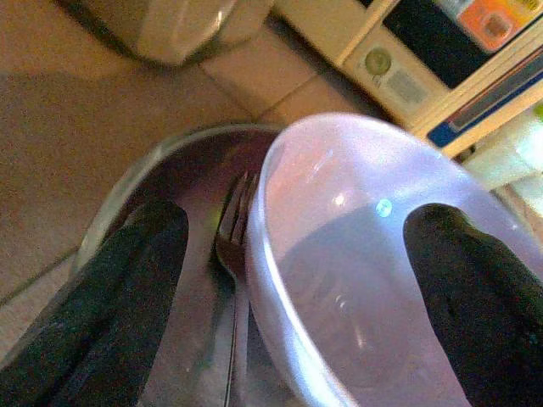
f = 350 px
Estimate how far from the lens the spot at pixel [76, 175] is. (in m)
0.141 m
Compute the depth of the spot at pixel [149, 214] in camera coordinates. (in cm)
8.6 cm
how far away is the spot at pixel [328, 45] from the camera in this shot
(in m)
0.260 m
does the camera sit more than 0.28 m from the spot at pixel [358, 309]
No
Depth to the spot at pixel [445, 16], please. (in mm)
220 mm
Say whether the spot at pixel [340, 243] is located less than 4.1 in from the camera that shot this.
No
